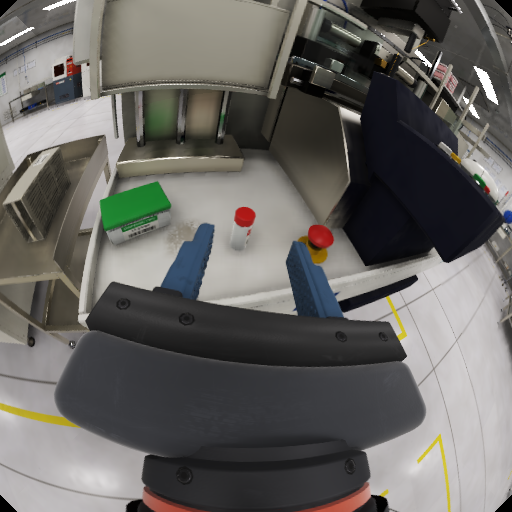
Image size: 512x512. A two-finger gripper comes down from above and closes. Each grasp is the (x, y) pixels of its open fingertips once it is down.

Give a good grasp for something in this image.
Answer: [[296, 234], [330, 258]]

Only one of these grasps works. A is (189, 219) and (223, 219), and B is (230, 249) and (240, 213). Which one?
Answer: B

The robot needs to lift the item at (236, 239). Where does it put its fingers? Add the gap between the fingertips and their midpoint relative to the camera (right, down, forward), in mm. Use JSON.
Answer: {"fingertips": [[223, 227], [258, 235]], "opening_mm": 44, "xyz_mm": [-18, -30, 259]}

